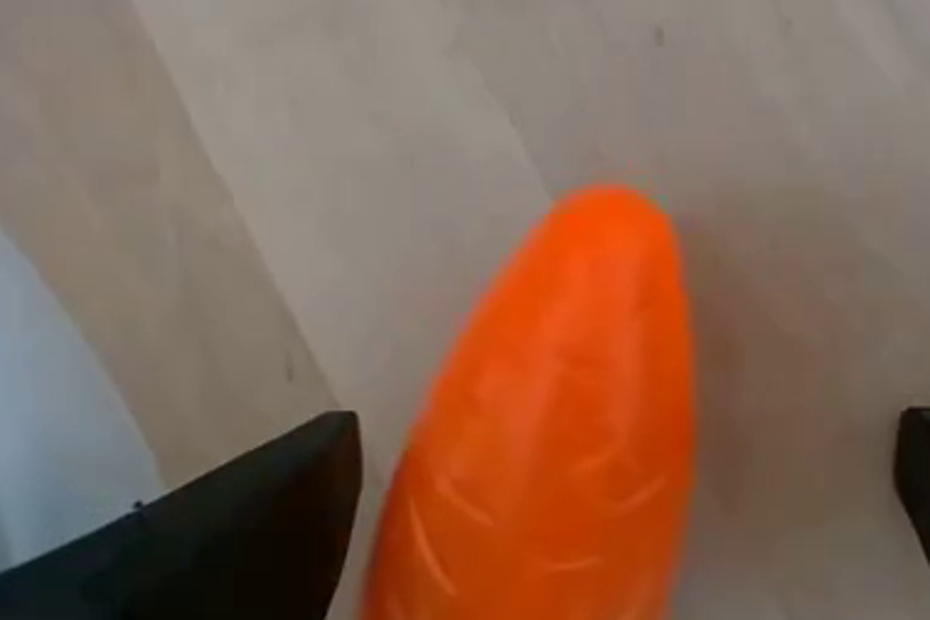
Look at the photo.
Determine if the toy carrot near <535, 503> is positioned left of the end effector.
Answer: yes
